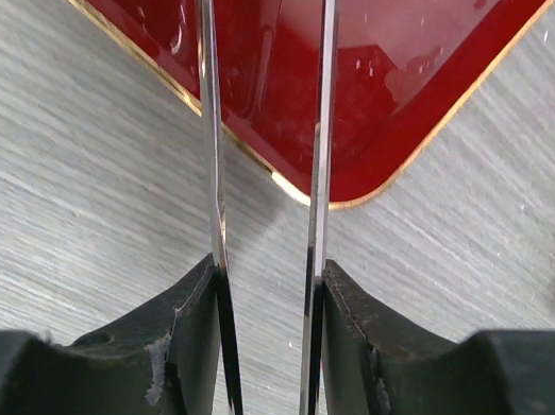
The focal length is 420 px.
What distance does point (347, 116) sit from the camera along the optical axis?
17.0 cm

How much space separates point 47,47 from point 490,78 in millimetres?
178

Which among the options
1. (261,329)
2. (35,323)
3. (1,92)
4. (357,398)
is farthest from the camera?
(261,329)

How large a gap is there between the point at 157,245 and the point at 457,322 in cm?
16.6

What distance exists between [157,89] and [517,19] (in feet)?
0.476

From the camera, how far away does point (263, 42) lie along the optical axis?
152 mm

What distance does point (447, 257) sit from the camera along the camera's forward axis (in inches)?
8.28

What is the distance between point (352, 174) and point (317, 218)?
2.3 cm

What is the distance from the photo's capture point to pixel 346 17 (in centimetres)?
15.8

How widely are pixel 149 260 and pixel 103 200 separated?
0.098ft

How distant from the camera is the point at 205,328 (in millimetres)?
107

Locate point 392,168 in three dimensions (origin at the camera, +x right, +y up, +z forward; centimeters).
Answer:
(4.7, 1.6, 17.1)

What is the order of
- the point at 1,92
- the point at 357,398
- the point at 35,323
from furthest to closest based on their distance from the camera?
1. the point at 35,323
2. the point at 1,92
3. the point at 357,398

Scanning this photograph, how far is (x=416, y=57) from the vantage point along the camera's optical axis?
0.561 feet

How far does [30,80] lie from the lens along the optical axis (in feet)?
0.449

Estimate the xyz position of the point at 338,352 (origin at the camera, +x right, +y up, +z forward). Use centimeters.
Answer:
(1.4, -3.2, 9.1)

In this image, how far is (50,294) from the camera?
0.523 ft

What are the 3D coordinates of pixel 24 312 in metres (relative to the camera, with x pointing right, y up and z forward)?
(-0.098, -0.041, 0.159)

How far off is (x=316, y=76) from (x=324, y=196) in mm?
48

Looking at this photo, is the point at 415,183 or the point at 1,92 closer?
the point at 1,92

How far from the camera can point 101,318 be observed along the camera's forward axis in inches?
6.62

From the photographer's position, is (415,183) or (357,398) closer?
(357,398)

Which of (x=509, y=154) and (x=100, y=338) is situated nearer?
(x=100, y=338)
